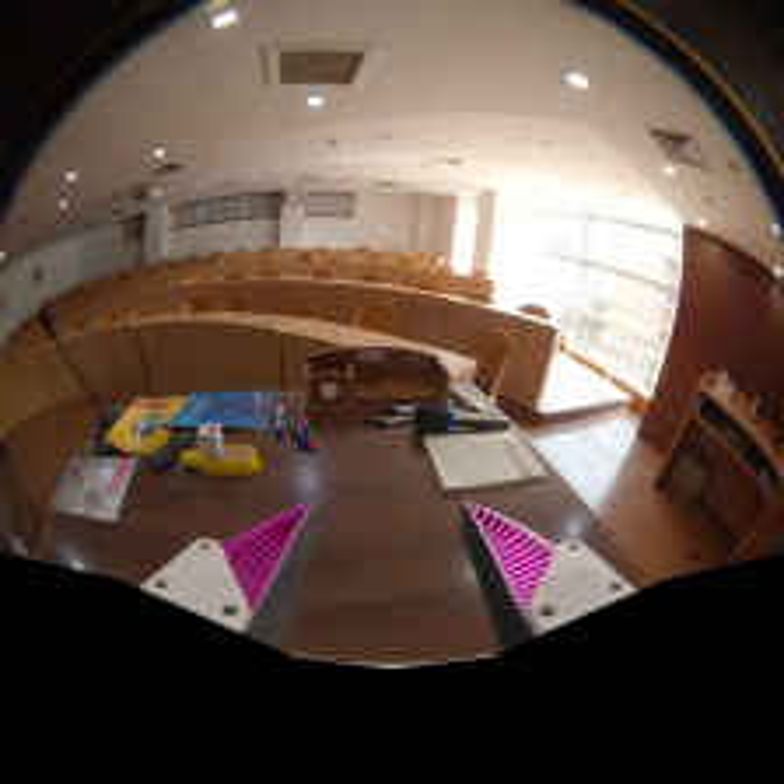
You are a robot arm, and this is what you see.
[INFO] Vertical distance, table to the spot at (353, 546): 0 centimetres.
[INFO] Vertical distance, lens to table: 44 centimetres.
